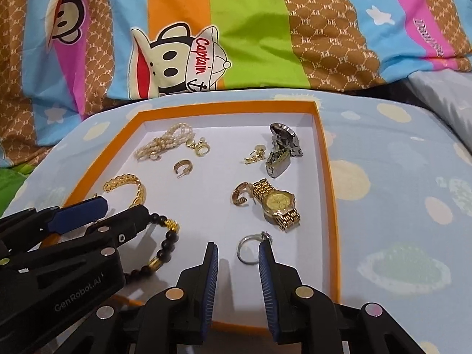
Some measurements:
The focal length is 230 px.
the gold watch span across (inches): 1
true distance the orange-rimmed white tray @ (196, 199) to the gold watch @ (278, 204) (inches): 3
